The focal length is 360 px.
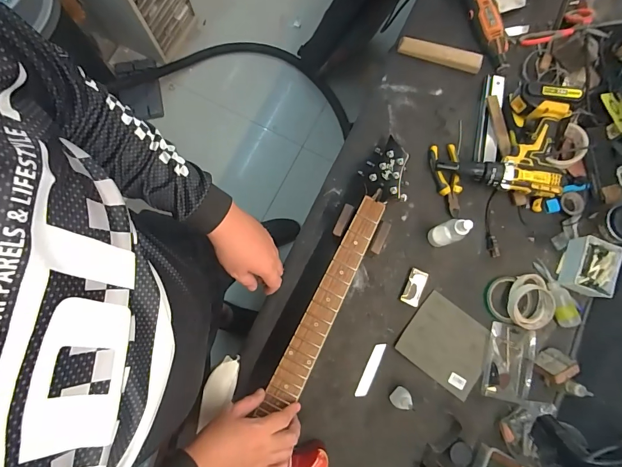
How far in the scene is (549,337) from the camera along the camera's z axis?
27.47 inches

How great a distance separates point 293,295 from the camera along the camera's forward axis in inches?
33.89

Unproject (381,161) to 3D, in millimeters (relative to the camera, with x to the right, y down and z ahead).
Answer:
(139, -143, 705)

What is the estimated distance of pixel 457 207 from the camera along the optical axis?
0.729 meters

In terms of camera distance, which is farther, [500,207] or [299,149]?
[299,149]

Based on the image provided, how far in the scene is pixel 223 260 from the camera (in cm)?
52.7

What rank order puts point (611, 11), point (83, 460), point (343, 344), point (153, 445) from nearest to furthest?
point (83, 460) < point (153, 445) < point (343, 344) < point (611, 11)

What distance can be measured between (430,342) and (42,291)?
64.2 cm

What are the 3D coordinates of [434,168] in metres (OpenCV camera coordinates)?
(0.256, -0.135, 0.736)

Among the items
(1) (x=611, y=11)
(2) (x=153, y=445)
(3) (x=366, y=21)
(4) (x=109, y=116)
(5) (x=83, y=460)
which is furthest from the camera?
(3) (x=366, y=21)

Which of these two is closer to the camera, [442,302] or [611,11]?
[442,302]

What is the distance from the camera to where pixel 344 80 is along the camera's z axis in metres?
1.534

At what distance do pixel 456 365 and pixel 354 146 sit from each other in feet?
1.583

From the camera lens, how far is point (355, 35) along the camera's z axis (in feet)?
4.459

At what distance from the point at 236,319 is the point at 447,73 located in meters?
1.094

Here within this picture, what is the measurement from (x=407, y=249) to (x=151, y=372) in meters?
0.532

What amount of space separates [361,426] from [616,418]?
398 mm

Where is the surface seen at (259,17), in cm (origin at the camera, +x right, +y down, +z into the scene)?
(-27.1, -114.1, 188.4)

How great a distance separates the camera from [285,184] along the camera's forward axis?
1521 millimetres

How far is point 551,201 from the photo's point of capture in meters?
0.735

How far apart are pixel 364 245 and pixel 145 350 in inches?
16.46

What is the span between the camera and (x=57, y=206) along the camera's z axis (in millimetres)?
220

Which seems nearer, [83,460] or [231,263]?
[83,460]
